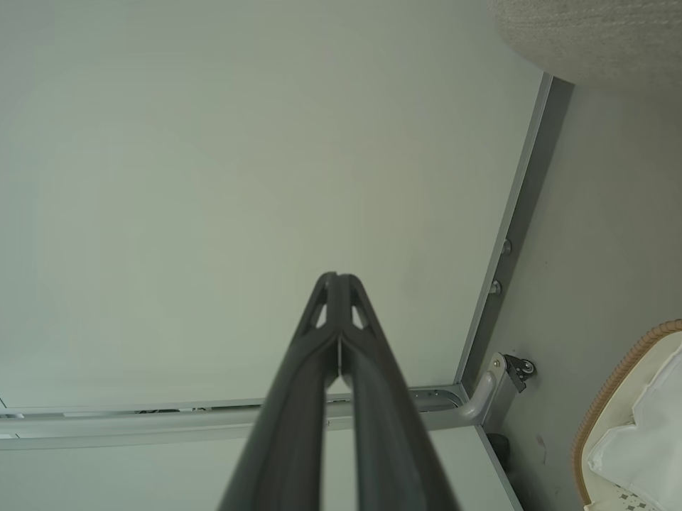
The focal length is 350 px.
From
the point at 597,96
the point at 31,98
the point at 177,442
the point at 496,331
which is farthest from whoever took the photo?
the point at 496,331

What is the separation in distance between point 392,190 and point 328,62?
241mm

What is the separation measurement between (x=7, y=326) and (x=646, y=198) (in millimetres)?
1161

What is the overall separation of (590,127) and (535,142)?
0.328 ft

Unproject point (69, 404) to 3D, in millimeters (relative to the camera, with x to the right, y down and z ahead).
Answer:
(-668, 369, 810)

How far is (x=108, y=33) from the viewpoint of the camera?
471mm

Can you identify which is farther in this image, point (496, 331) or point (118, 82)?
point (496, 331)

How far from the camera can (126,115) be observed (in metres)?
0.52

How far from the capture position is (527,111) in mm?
599

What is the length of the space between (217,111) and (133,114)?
0.13 m

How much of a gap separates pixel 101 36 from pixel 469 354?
3.185ft

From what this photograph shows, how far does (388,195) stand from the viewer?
2.126 ft

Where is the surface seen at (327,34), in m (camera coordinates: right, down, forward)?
(-0.019, -0.331, 0.511)

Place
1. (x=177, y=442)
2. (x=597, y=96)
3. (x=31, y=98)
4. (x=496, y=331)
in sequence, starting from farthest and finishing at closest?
(x=496, y=331) > (x=177, y=442) > (x=597, y=96) > (x=31, y=98)

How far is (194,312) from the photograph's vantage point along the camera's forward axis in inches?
28.34

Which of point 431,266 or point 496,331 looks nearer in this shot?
point 431,266

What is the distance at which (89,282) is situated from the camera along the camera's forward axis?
65.0 cm

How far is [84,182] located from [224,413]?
57.2 centimetres

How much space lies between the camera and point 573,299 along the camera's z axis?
24.42 inches

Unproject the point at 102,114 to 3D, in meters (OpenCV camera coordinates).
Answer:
(-0.372, -0.221, 0.517)

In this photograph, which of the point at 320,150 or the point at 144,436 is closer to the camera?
the point at 320,150

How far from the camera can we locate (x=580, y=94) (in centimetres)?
58.9

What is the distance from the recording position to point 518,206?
76.4 centimetres
